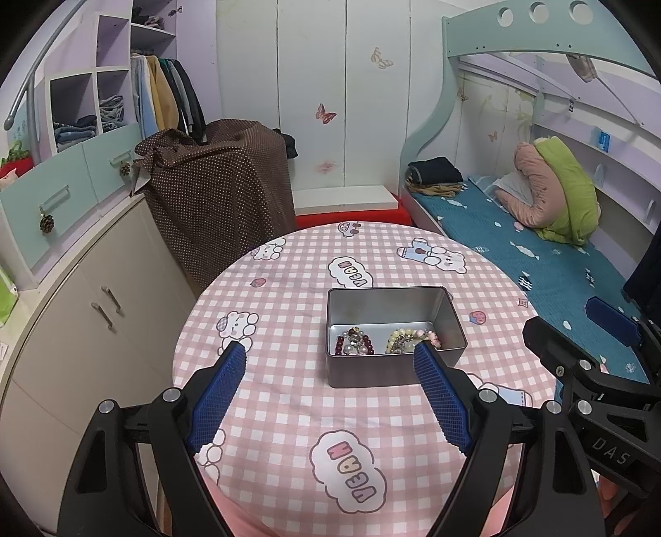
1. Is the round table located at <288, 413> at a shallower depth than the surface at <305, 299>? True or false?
True.
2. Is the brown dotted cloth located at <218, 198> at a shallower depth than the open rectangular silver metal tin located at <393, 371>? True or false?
False.
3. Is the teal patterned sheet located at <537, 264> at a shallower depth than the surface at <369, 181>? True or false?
True.
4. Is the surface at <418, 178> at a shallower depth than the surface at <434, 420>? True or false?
False.
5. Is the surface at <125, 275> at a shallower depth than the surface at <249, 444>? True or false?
False.
